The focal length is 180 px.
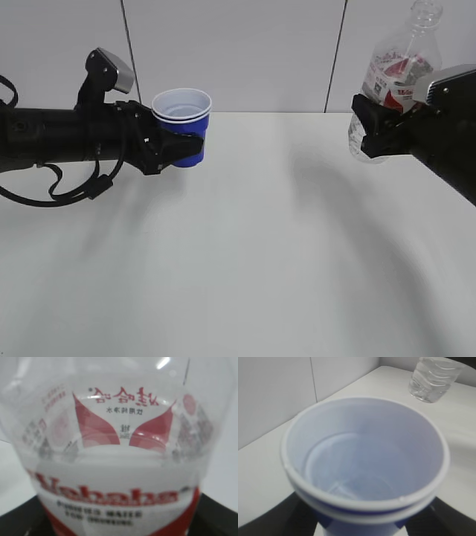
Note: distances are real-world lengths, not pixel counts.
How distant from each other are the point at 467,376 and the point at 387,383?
0.879ft

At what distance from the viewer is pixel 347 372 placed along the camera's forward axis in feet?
1.85

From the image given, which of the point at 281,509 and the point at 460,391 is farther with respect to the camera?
the point at 460,391

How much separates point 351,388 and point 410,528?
531 mm

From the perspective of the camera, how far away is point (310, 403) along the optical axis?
0.47m

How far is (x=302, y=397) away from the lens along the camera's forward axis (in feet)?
1.44

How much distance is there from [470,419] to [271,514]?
51.6 centimetres

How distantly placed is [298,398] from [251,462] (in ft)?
0.58

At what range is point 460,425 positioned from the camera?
0.44 metres

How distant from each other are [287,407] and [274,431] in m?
0.06

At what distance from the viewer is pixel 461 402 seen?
0.53 meters

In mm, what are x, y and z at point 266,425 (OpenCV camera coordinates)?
(-188, -30, 385)

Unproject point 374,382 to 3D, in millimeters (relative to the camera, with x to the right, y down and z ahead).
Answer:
(60, -194, 619)

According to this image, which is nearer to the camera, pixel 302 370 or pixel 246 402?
pixel 246 402

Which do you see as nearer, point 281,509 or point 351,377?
point 281,509

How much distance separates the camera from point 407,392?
0.57 m

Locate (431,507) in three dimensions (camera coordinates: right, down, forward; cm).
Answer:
(3.1, 2.8, 7.8)

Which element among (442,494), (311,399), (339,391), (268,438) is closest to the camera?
(442,494)

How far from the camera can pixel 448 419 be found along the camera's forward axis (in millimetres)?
462

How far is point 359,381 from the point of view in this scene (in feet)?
2.03

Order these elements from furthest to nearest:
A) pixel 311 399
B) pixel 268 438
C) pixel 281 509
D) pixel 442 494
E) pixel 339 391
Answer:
pixel 339 391, pixel 311 399, pixel 268 438, pixel 442 494, pixel 281 509

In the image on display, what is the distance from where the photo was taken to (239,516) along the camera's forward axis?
258 mm

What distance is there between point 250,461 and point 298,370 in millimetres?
213
